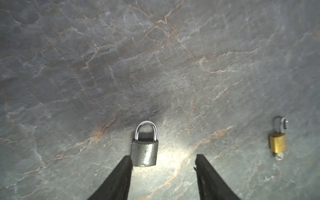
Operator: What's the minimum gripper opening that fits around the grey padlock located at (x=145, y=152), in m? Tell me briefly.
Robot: Somewhere near 0.032 metres.
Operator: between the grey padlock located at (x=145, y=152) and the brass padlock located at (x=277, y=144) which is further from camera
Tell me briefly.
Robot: The farther one is the brass padlock.
